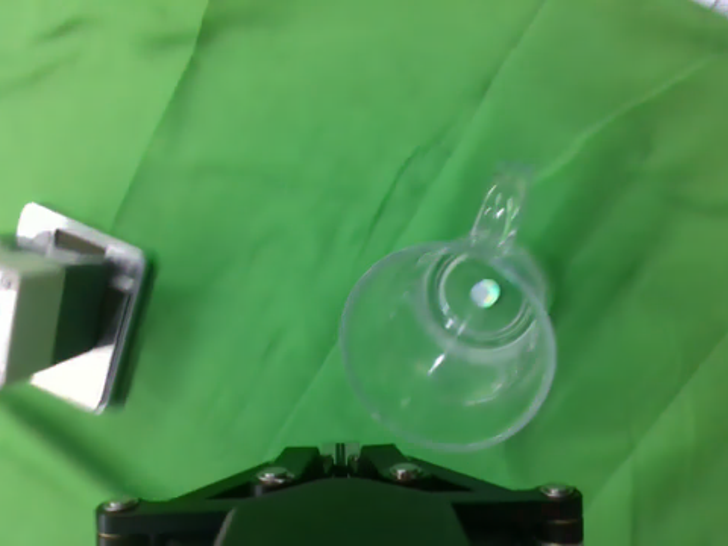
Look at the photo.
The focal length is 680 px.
Locate the cup with one point. -> (451,342)
camera to point (129,454) distance pls
Give it in meters. -> Roughly 0.516 metres from the viewpoint.
